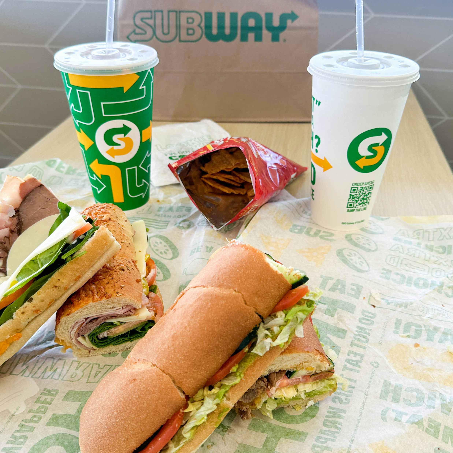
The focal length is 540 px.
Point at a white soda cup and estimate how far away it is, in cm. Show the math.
Pixel: (354, 131)
Edge pixels: (334, 229), (368, 50)
Size in pixels = sqrt((368 - 334)^2 + (229 - 50)^2) = 182 px
Physical size: about 14.7 cm
Depth = focal length * physical size / size in pixels = 540 * 14.7 / 182 = 43.6 cm
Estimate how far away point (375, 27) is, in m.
0.676
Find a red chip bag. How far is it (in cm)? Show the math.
Pixel: (233, 178)
Edge pixels: (181, 183), (306, 168)
Size in pixels = sqrt((306 - 181)^2 + (183 - 168)^2) = 126 px
Physical size: about 11.9 cm
Depth = focal length * physical size / size in pixels = 540 * 11.9 / 126 = 51.0 cm
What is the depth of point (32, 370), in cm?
37.8
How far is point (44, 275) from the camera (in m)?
0.367
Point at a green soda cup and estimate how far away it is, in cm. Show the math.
Pixel: (113, 115)
Edge pixels: (101, 42), (127, 209)
Size in pixels = sqrt((127 - 101)^2 + (209 - 42)^2) = 169 px
Physical size: about 14.6 cm
Depth = focal length * physical size / size in pixels = 540 * 14.6 / 169 = 46.7 cm
